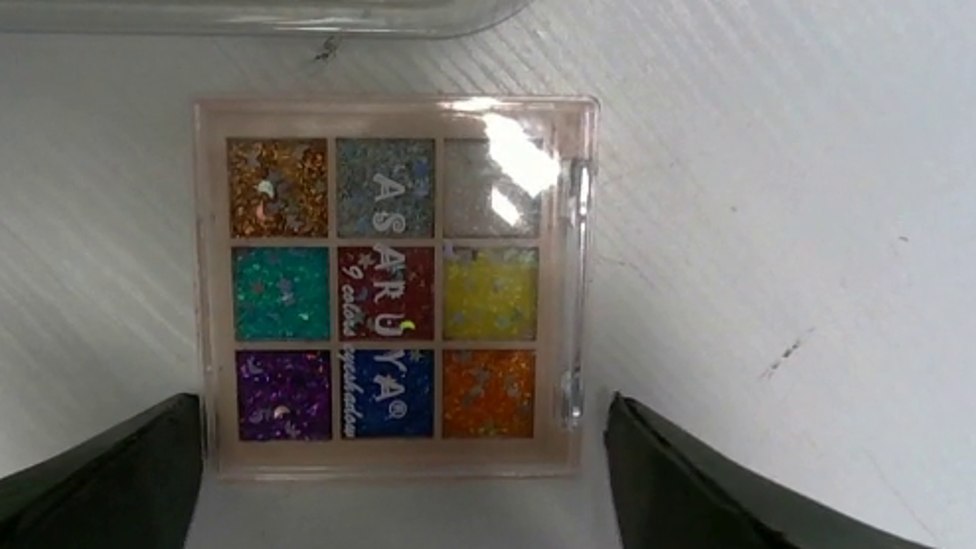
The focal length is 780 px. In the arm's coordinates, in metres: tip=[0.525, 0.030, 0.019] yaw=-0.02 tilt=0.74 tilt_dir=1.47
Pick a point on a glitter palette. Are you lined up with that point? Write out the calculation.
Glitter palette: at (394, 289)
Going straight down, the gripper lands at: (404, 415)
Error right in the picture ≈ -0.001 m
Error up in the picture ≈ 0.025 m
Picture right, in the arm's axes = (cos(yaw), sin(yaw)) = (cos(-0.02), sin(-0.02)) = (1.000, -0.020)
Picture up, in the arm's axes = (-sin(yaw), cos(yaw)) = (0.020, 1.000)
Move = error right * picture right + error up * picture up = -0.001 * (1.000, -0.020) + 0.025 * (0.020, 1.000) = (-0.001, 0.025) m
Goal = tip + move = (0.525, 0.030) + (-0.001, 0.025) = (0.524, 0.055) m
Distance to move = sqrt((-0.001)^2 + 0.025^2) = 0.025 m
Lined up (within 0.02 m)? 0.025 >= 0.02, so no
